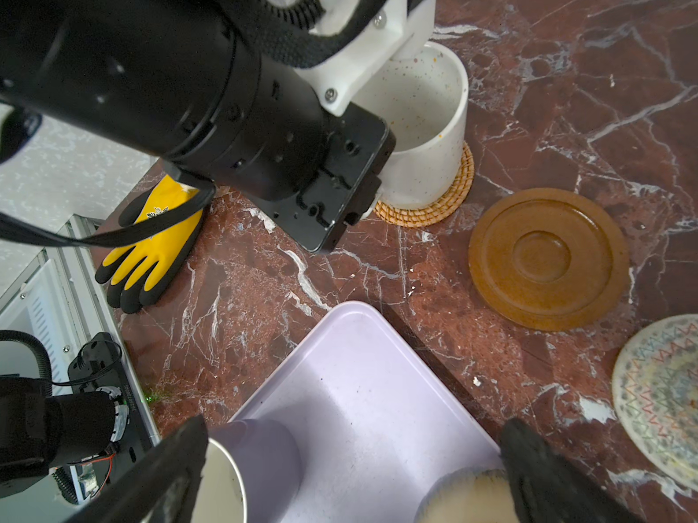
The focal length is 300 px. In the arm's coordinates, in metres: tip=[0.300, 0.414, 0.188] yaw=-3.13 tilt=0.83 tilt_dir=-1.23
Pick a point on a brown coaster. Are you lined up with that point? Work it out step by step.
Brown coaster: at (549, 261)
Spot straight below the gripper: (420, 389)
Offset right in the picture ≈ 0.108 m
Offset up in the picture ≈ 0.093 m
Picture right, in the arm's axes = (cos(yaw), sin(yaw)) = (cos(-3.13), sin(-3.13)) = (-1.000, -0.012)
Picture up, in the arm's axes = (-sin(yaw), cos(yaw)) = (0.012, -1.000)
Move = offset right * picture right + offset up * picture up = 0.108 * (-1.000, -0.012) + 0.093 * (0.012, -1.000) = (-0.107, -0.094) m
New position = tip + move = (0.300, 0.414) + (-0.107, -0.094) = (0.193, 0.320) m
Distance to move = sqrt((-0.107)^2 + (-0.094)^2) = 0.142 m
Lined up (within 0.02 m)? 0.142 >= 0.02, so no
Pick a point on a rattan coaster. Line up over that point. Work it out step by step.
Rattan coaster: at (429, 215)
Spot straight below the gripper: (420, 389)
Offset right in the picture ≈ 0.018 m
Offset up in the picture ≈ 0.143 m
Picture right, in the arm's axes = (cos(yaw), sin(yaw)) = (cos(-3.13), sin(-3.13)) = (-1.000, -0.012)
Picture up, in the arm's axes = (-sin(yaw), cos(yaw)) = (0.012, -1.000)
Move = offset right * picture right + offset up * picture up = 0.018 * (-1.000, -0.012) + 0.143 * (0.012, -1.000) = (-0.016, -0.143) m
New position = tip + move = (0.300, 0.414) + (-0.016, -0.143) = (0.284, 0.271) m
Distance to move = sqrt((-0.016)^2 + (-0.143)^2) = 0.144 m
Lined up to begin with (within 0.02 m)? 0.144 >= 0.02, so no
